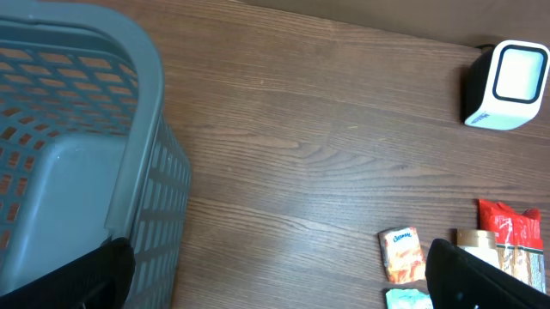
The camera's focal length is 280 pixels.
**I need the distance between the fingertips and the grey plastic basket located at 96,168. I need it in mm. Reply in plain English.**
From the end effector fingertips to the grey plastic basket located at 96,168 it is 431 millimeters.

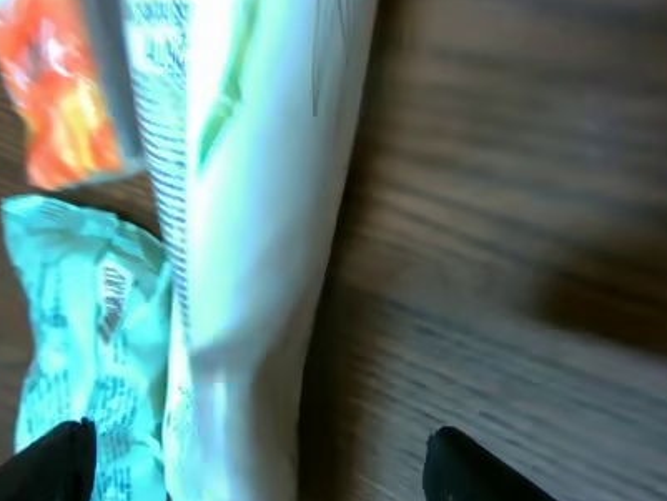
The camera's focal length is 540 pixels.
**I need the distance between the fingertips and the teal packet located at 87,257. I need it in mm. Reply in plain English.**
From the end effector fingertips to the teal packet located at 87,257 it is 102 millimeters.

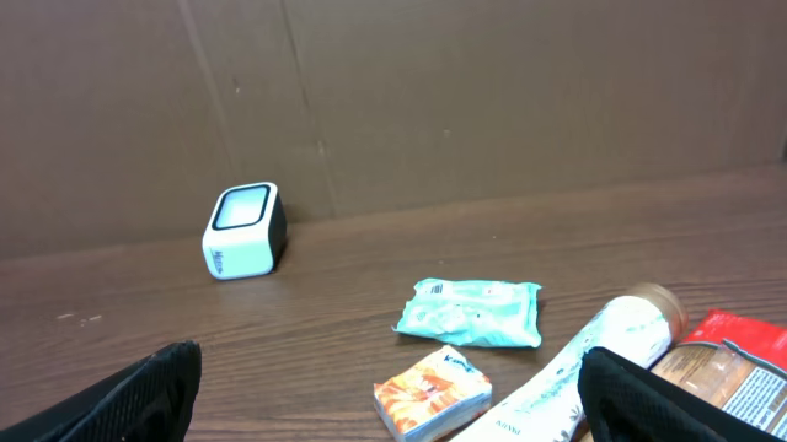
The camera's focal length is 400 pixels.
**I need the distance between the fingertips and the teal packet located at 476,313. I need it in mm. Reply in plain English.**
From the end effector fingertips to the teal packet located at 476,313 it is 269 millimeters.

